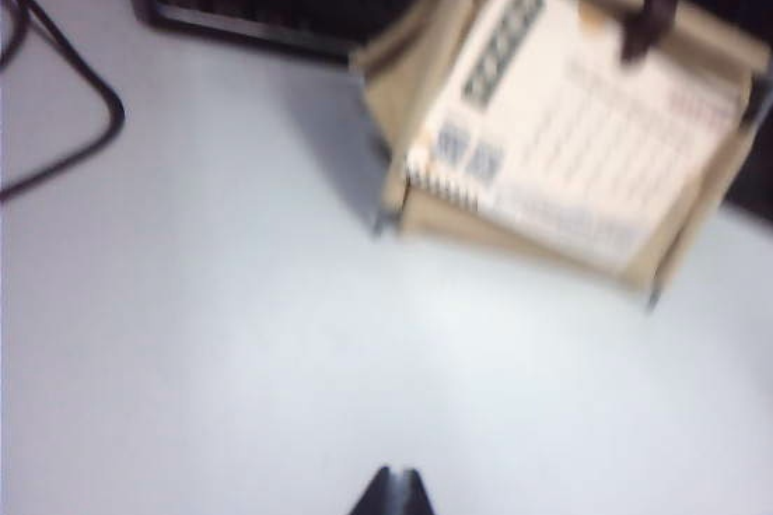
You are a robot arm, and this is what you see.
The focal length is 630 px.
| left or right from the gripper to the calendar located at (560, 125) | Right. |
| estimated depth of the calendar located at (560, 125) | 324 millimetres. |
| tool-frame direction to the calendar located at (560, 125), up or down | Down. |
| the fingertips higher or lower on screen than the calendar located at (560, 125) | Lower. |
